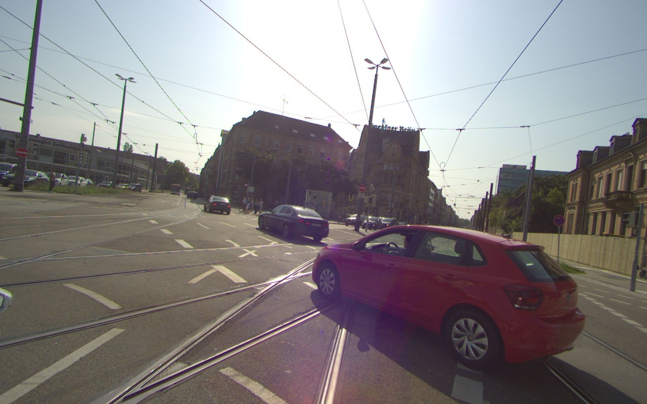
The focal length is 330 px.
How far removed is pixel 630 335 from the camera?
6101 millimetres

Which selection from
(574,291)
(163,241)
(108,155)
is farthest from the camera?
(108,155)

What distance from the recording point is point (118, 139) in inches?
1667

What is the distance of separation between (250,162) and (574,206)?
160 ft

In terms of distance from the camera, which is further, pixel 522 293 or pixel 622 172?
pixel 622 172

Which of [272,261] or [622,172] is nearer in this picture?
[272,261]

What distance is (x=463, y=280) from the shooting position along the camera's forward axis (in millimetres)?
3731

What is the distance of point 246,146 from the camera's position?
65.8 metres

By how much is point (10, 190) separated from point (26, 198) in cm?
514

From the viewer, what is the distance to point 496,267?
3.58 meters

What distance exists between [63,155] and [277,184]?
43.7 m

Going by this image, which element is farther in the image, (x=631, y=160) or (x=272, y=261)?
(x=631, y=160)

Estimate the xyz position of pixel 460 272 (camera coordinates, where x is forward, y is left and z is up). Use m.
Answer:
(3.84, -1.56, -0.68)

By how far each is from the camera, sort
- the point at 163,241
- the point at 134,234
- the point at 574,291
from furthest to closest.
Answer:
the point at 134,234, the point at 163,241, the point at 574,291

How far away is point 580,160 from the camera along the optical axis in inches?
1797

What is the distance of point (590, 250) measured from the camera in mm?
23438

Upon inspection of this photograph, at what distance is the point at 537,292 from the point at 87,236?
973 centimetres

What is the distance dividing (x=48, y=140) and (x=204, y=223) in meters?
63.9

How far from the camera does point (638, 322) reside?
744 centimetres

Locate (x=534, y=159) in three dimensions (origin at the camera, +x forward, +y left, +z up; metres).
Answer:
(25.31, -15.94, 3.82)

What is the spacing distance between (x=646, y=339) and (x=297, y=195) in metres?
65.8

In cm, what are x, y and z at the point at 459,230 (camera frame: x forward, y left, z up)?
(414, -167, -23)

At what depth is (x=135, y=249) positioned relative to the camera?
7.67 m
